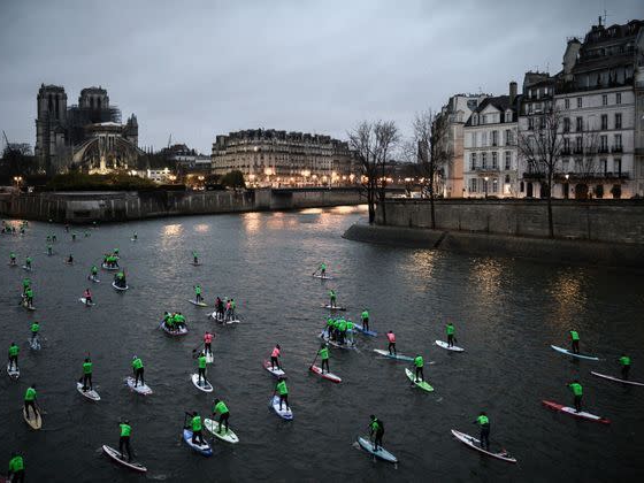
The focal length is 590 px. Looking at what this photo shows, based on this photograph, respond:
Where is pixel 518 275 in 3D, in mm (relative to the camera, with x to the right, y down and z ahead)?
(19992, 3463, 60262)

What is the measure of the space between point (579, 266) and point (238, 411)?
4877 centimetres

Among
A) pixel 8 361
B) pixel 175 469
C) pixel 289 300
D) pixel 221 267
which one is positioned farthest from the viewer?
pixel 221 267

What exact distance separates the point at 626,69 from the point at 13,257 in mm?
80886

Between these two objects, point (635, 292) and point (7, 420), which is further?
point (635, 292)

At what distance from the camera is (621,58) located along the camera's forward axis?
8003cm

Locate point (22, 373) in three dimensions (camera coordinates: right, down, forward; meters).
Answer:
(-16.27, 7.15, 31.83)

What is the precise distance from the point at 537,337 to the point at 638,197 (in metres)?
45.6

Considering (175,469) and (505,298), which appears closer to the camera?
(175,469)

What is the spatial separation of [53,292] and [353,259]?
3473 centimetres

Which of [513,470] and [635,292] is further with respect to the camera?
[635,292]

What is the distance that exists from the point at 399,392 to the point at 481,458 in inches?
268

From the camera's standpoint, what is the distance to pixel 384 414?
2692 cm

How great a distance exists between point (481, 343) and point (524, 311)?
33.0 ft

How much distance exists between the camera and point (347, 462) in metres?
22.9

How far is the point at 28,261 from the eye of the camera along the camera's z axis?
213ft

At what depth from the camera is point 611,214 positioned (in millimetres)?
64375

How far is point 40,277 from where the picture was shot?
201 feet

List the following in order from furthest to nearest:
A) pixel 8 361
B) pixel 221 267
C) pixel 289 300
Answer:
pixel 221 267 > pixel 289 300 > pixel 8 361

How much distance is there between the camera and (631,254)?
6031 centimetres

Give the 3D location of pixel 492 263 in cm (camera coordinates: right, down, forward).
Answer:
(1951, 257, 6751)

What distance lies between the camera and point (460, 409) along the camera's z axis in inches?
1077

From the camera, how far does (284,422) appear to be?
25969 mm
